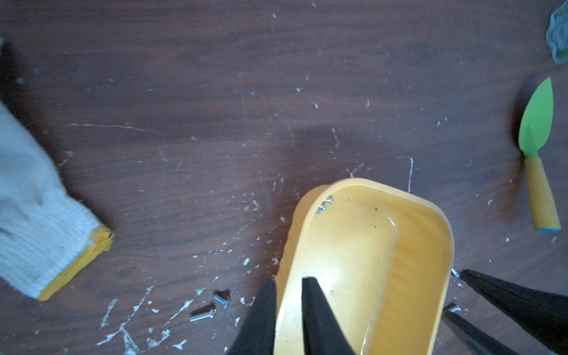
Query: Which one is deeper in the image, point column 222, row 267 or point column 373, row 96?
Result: point column 373, row 96
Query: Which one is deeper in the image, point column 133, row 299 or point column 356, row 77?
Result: point column 356, row 77
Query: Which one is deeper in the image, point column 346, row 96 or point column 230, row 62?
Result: point column 346, row 96
